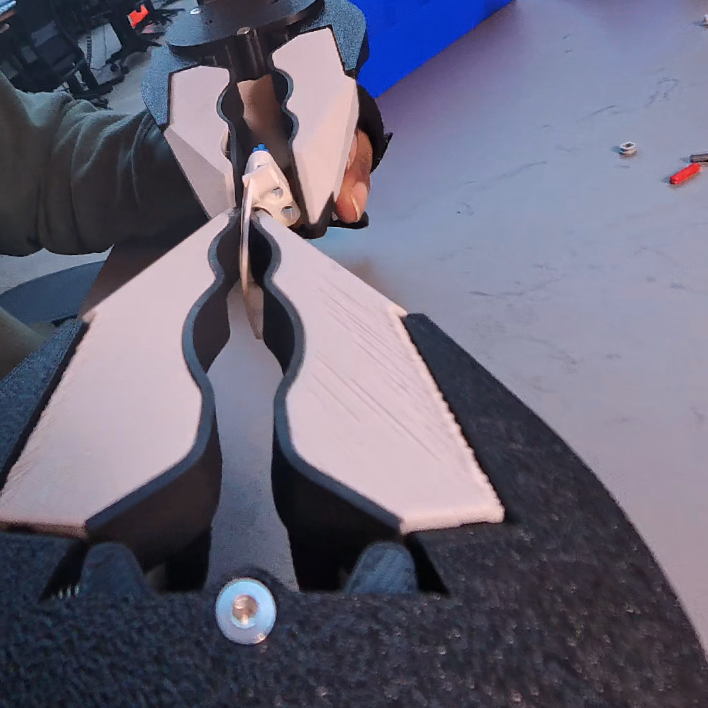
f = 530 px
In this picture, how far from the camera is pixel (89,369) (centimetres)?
7.9 centimetres.

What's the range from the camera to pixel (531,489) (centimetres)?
7.7 centimetres.

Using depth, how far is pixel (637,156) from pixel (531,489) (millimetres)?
299 millimetres.

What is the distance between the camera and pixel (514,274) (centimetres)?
27.6 centimetres.

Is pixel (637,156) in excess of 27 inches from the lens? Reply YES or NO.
NO.

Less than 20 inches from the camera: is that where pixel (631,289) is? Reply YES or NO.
YES.

